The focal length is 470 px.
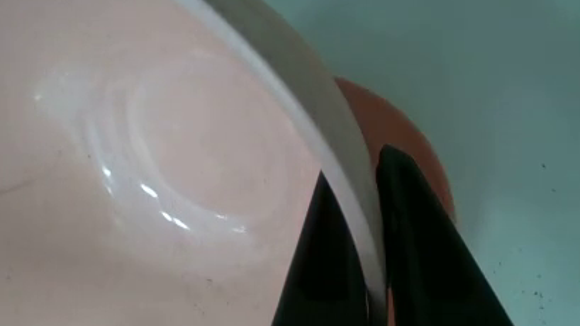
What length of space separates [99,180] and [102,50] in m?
0.047

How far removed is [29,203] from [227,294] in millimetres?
73

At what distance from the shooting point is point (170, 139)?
15.8 centimetres

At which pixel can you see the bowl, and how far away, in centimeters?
[99, 159], 16.5 centimeters

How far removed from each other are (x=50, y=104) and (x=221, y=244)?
0.231 ft

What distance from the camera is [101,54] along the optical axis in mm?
145

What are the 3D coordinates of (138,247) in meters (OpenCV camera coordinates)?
(-0.053, 0.030, 0.171)

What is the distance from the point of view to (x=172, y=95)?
0.496 ft

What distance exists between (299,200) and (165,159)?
49mm

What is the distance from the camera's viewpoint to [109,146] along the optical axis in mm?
163

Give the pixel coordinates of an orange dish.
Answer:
[407,124]

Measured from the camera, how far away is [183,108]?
0.152 metres

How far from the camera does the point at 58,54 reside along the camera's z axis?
14.5cm

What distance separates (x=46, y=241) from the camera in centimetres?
16.6

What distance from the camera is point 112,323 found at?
6.42 inches

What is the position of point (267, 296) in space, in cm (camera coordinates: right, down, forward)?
(-0.7, 4.4, 15.3)
